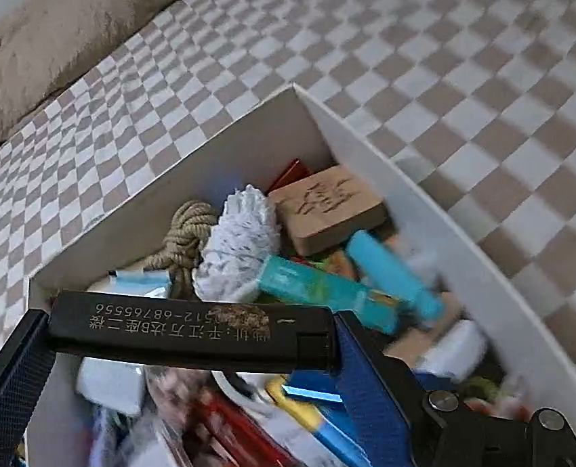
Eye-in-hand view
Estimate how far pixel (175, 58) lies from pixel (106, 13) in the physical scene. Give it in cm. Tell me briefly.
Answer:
Straight-line distance, pixel (106, 13) to pixel (175, 58): 27.0 centimeters.
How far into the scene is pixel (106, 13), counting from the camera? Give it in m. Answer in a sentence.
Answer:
The range from the camera to pixel (106, 13) is 0.728 meters.
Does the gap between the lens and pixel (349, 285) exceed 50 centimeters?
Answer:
No.
